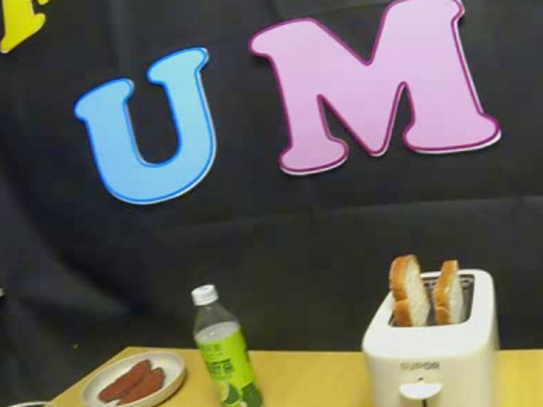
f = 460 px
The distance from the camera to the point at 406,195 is 69.5 cm.
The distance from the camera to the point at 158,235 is 89.0 cm.
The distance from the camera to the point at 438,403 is 34.4 cm.
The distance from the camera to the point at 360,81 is 69.5 cm.
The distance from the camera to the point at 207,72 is 79.1 cm.
